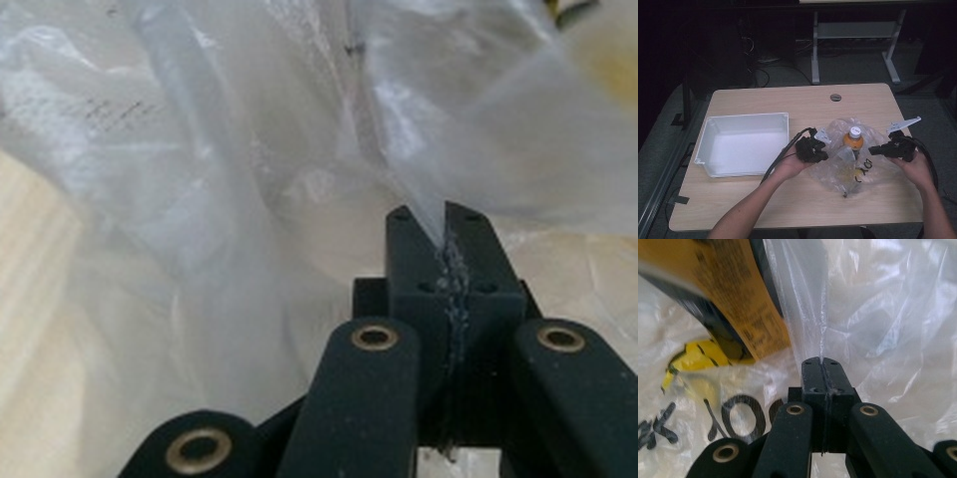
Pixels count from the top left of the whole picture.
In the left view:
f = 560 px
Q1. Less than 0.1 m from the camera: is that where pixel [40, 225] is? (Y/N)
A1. N

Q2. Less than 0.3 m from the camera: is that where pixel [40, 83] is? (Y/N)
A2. Y

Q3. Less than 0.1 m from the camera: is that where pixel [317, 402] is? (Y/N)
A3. Y

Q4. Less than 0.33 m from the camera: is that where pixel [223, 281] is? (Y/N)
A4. Y

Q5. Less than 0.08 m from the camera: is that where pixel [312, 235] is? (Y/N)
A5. N

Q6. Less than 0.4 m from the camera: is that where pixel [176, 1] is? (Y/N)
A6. Y

